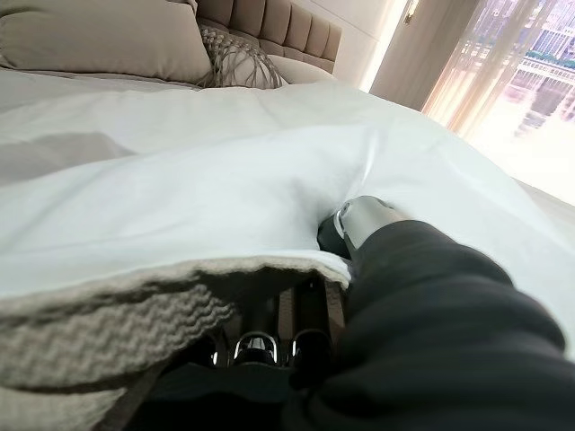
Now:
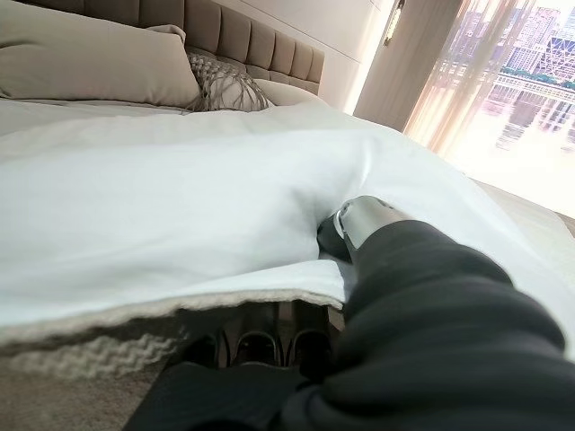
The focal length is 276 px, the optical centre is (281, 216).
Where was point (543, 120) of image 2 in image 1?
[566, 109]
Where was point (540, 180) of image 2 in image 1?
[558, 172]
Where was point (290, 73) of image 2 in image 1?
[305, 49]
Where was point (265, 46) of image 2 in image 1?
[280, 19]
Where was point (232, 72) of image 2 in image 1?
[245, 46]
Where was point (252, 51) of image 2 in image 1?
[266, 25]
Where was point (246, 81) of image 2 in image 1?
[260, 56]
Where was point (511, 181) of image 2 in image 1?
[528, 172]
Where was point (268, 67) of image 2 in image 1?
[282, 43]
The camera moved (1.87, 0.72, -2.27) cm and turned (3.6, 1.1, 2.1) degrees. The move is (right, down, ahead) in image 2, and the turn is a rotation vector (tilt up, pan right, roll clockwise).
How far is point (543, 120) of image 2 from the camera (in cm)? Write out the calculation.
In image 1: (566, 109)
Lens distortion: small
With the camera's turn undone = (566, 109) rotated by (-3.6, -1.1, -2.1) degrees = (545, 121)
Shift in x = 545 - 543 = 2 px, too small to triangulate
Depth by eye ≈ 228.5 cm
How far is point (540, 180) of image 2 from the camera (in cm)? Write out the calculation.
In image 1: (558, 172)
Lens distortion: small
With the camera's turn undone = (558, 172) rotated by (-3.6, -1.1, -2.1) degrees = (544, 181)
Shift in x = 544 - 540 = 4 px, too small to triangulate
Depth by eye ≈ 239.4 cm
